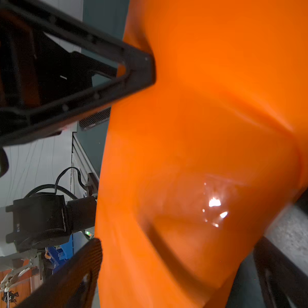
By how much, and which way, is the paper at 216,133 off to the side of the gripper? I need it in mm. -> 18 millimetres to the right
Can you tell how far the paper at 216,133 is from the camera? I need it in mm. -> ~71 millimetres
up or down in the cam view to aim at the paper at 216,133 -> up
